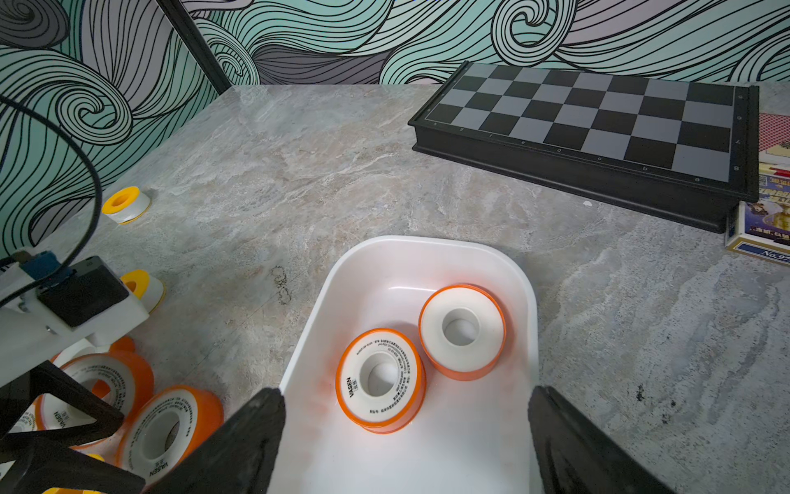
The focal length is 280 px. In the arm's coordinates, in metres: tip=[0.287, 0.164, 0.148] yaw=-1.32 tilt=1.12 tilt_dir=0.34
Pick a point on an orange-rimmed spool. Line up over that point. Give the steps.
Orange-rimmed spool: at (379, 378)
Spot straight below the gripper: (437, 438)
Gap right in the image: about -0.044 m
Gap up in the image: about 0.039 m
Image right, in the arm's axes = (cos(yaw), sin(yaw)) = (cos(-1.32), sin(-1.32)) = (0.248, -0.969)
Image up, in the arm's axes = (-sin(yaw), cos(yaw)) = (0.969, 0.248)
Move = gap right * image right + gap up * image up = -0.044 * (0.248, -0.969) + 0.039 * (0.969, 0.248) = (0.027, 0.052) m
Target = tip + move = (0.287, 0.164) + (0.027, 0.052) = (0.314, 0.216) m
Length of the move = sqrt(0.027^2 + 0.052^2) = 0.059 m
Lined up before the move (within 0.02 m)? 0.059 >= 0.02, so no
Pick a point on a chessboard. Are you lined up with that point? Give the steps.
Chessboard: at (670, 132)
Spot straight below the gripper: (437, 438)
Gap right in the image: about 0.268 m
Gap up in the image: about 0.250 m
Image right, in the arm's axes = (cos(yaw), sin(yaw)) = (cos(-1.32), sin(-1.32)) = (0.248, -0.969)
Image up, in the arm's axes = (-sin(yaw), cos(yaw)) = (0.969, 0.248)
Move = gap right * image right + gap up * image up = 0.268 * (0.248, -0.969) + 0.250 * (0.969, 0.248) = (0.309, -0.198) m
Target = tip + move = (0.287, 0.164) + (0.309, -0.198) = (0.596, -0.034) m
Length of the move = sqrt(0.309^2 + (-0.198)^2) = 0.367 m
Lined up (within 0.02 m)? 0.367 >= 0.02, so no
